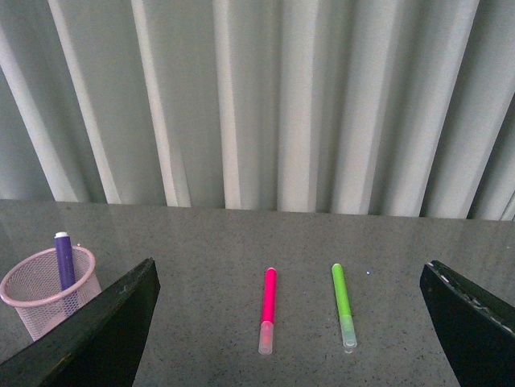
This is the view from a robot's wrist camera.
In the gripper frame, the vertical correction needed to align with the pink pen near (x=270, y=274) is 10.3 inches down.
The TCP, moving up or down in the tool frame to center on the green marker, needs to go 10.2 inches down.
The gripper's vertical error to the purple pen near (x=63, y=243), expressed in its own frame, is 5.9 inches down.
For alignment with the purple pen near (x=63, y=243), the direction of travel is left.
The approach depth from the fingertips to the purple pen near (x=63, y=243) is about 7.9 inches.
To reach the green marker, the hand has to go right.
